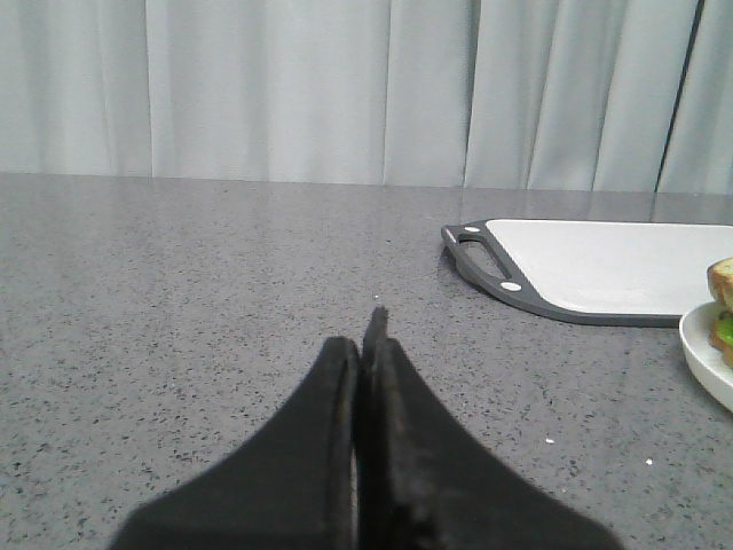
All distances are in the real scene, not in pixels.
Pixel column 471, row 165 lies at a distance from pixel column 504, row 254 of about 12 inches.
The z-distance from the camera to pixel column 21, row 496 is 9 inches.
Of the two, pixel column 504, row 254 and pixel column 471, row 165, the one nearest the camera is pixel column 504, row 254.
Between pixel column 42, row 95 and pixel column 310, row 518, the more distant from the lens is pixel column 42, row 95.
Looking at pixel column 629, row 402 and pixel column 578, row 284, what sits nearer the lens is pixel column 629, row 402.
